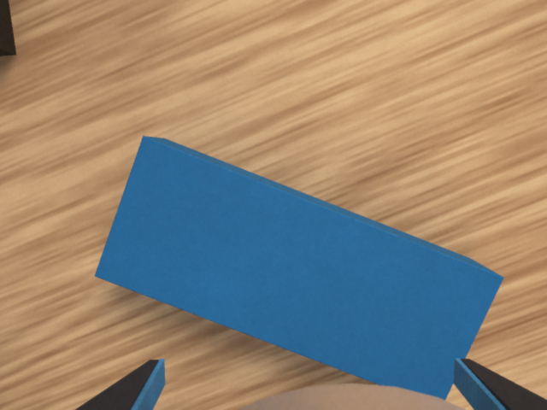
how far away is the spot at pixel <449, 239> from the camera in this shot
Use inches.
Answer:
7.7 inches
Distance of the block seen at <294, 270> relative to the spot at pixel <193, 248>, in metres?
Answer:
0.041 metres
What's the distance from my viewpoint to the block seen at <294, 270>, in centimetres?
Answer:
16.8 centimetres
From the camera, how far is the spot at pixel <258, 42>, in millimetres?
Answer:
188 millimetres
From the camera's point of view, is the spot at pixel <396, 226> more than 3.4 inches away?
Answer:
yes
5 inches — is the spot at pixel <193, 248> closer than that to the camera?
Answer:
no
